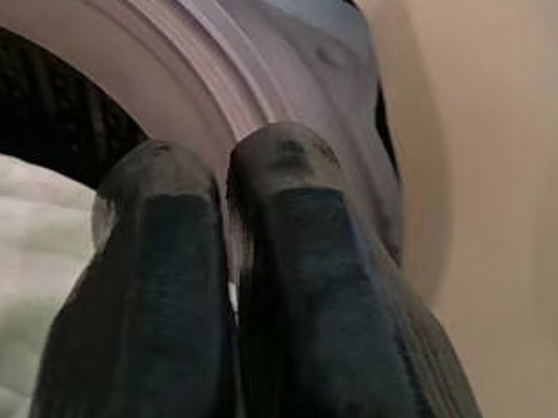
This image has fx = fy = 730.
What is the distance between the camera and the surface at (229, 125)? 14.6 in.
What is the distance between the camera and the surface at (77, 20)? 15.0 in.
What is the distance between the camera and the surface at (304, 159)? 3.2 in.
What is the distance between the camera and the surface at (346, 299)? 2.5 in.
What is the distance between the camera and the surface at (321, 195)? 2.9 in.
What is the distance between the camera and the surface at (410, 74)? 12.0 in.
